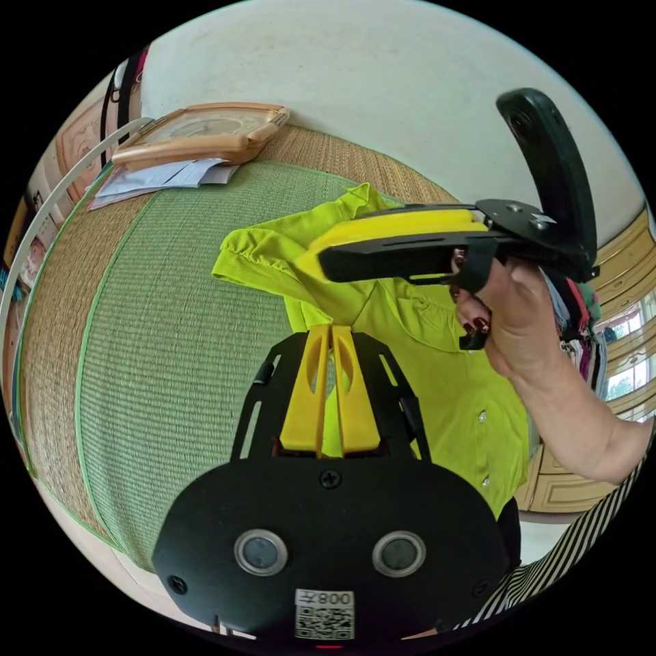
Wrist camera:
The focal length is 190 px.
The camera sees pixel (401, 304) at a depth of 28.7 centimeters.
